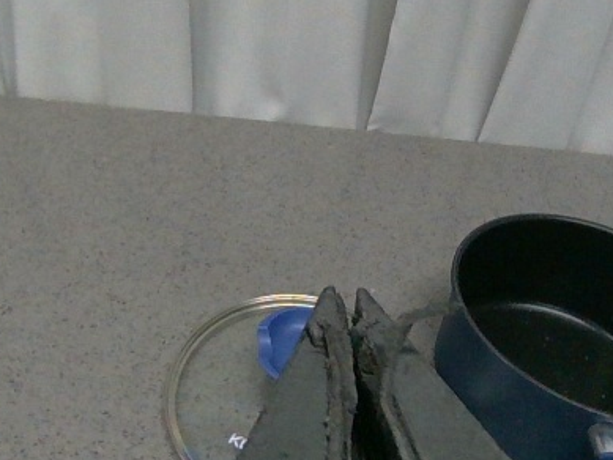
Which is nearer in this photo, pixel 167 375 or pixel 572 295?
pixel 167 375

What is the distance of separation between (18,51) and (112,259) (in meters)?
0.32

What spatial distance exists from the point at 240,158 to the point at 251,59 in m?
0.11

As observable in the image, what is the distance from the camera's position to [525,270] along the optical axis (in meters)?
0.48

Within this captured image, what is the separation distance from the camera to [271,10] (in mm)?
628

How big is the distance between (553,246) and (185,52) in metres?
0.42

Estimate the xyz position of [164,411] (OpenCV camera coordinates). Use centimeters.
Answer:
(-8.8, 11.2, 39.1)

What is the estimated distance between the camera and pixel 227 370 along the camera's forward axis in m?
0.42

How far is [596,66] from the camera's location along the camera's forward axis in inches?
25.84

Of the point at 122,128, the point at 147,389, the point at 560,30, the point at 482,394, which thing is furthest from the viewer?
the point at 122,128

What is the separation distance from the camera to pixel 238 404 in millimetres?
405

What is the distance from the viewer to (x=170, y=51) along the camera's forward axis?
0.66m

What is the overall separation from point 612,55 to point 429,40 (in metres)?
0.19

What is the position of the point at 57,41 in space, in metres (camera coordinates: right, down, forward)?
(-0.269, -0.204, 0.657)

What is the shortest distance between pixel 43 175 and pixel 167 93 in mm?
172

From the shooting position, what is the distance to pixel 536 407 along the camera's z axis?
34.1 cm

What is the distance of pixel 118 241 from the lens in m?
0.52

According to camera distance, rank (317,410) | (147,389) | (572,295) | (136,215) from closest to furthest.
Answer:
(317,410), (147,389), (572,295), (136,215)

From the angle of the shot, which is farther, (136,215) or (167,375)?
(136,215)

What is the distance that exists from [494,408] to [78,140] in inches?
18.73

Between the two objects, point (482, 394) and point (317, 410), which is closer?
point (317, 410)

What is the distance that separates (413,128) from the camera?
70.1cm

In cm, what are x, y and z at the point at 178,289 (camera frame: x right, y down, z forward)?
(-9.8, 4.5, 48.3)
